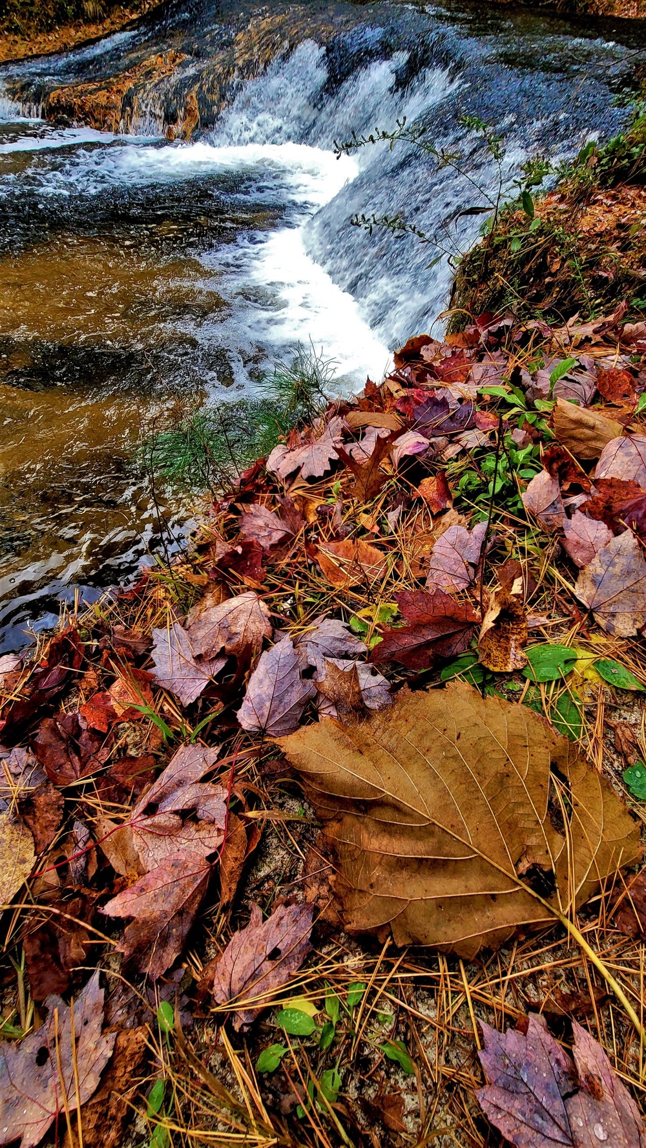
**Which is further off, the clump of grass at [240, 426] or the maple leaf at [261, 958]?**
The clump of grass.

